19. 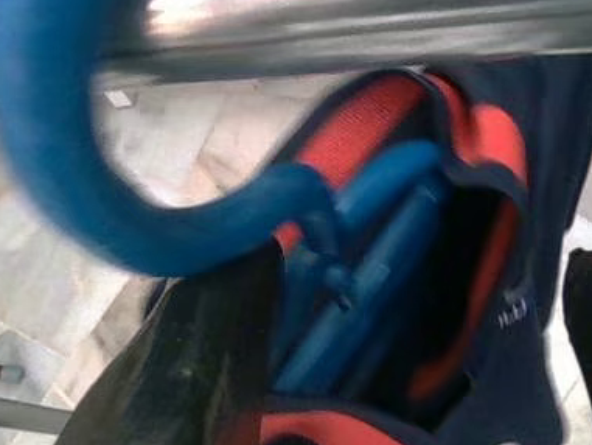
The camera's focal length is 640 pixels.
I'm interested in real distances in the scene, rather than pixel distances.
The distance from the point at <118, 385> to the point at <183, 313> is 1.0 centimetres.
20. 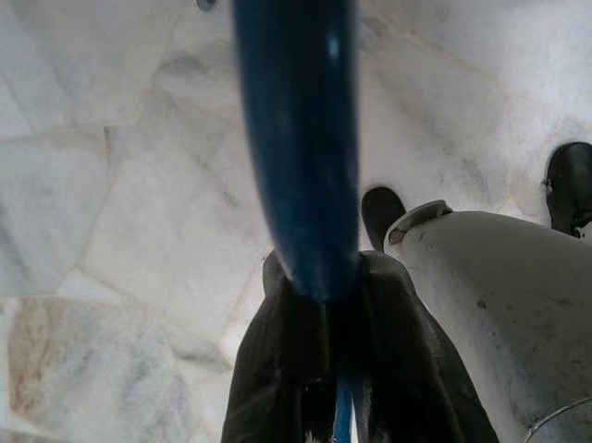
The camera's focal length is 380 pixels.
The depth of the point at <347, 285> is 6.9 centimetres.
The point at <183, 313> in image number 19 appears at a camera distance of 7.2 centimetres.
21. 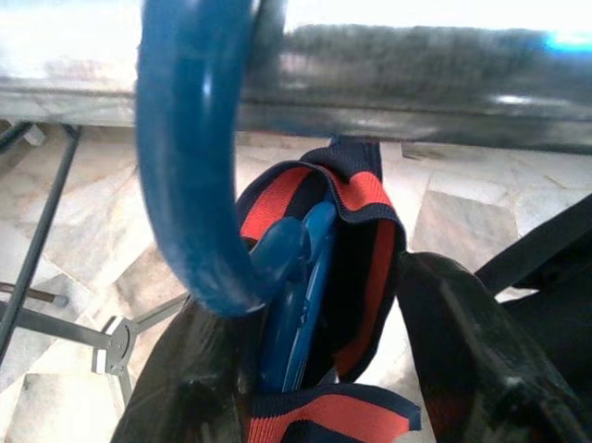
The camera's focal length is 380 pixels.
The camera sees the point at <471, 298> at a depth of 7.1 centimetres.
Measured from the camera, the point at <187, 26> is 4.4 centimetres away.
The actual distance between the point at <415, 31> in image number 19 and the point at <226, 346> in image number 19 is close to 4.3 centimetres.
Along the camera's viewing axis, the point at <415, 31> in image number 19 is 7.6 centimetres out.
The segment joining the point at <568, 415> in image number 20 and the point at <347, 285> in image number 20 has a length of 7.8 centimetres.
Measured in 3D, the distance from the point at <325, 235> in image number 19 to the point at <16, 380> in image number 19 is 104.8 centimetres.
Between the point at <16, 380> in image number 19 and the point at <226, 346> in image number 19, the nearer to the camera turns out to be the point at <226, 346> in image number 19.
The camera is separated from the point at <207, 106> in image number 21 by 4.5 centimetres.
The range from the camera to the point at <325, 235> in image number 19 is 10.9 centimetres.
